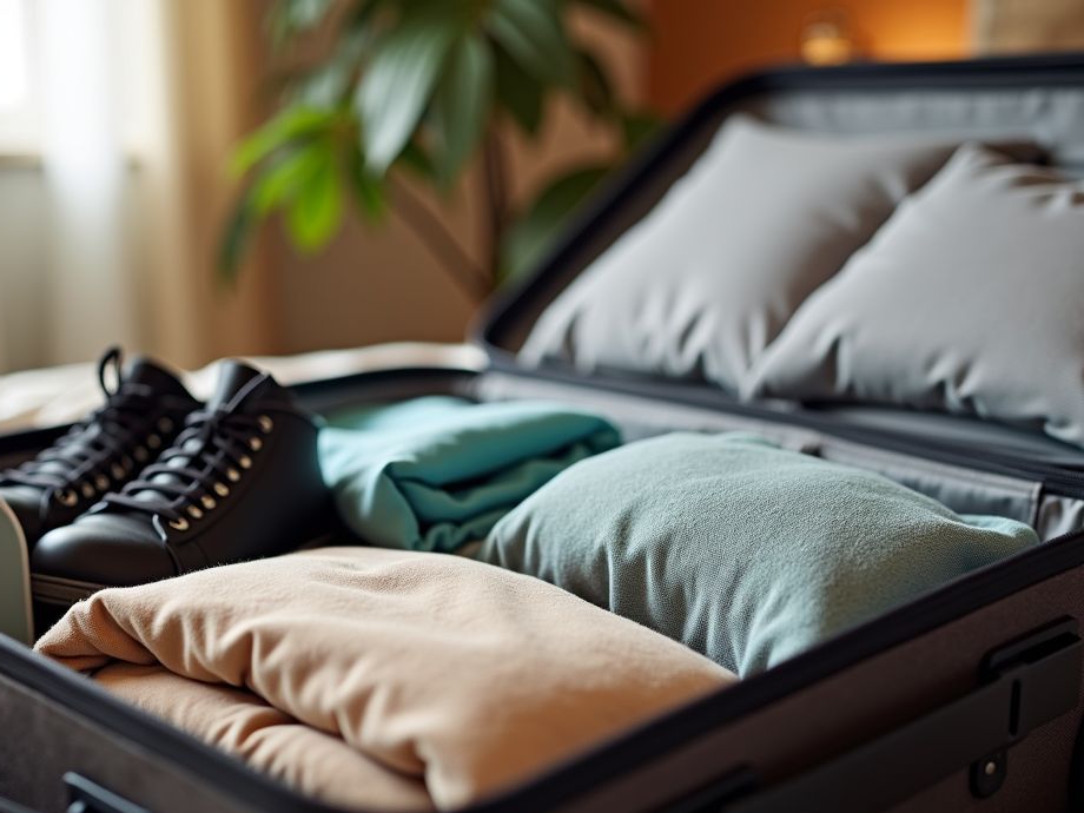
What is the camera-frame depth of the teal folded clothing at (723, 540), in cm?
83.8
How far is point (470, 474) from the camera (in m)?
1.062
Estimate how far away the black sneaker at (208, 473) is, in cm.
98.4
